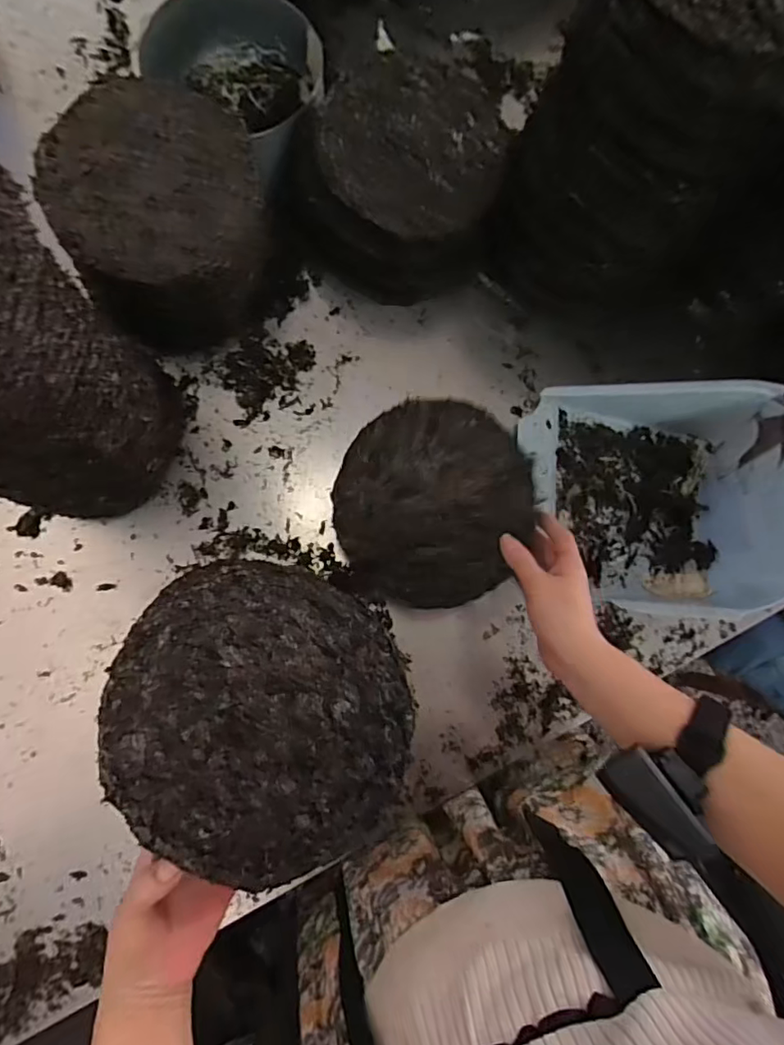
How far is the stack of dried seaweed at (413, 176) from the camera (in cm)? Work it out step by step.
Edges: (400, 50), (400, 303)
Real span ≈ 28.3 cm
Span in the image = 303 - 50 = 253 px
Focal length ≈ 550 px
Distance = focal length × real span / span in the image = 550 × 28.3 / 253 = 61.5 cm
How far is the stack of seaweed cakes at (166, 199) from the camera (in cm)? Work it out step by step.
Edges: (151, 79), (151, 346)
Real span ≈ 28.1 cm
Span in the image = 346 - 79 = 267 px
Distance = focal length × real span / span in the image = 550 × 28.1 / 267 = 57.9 cm
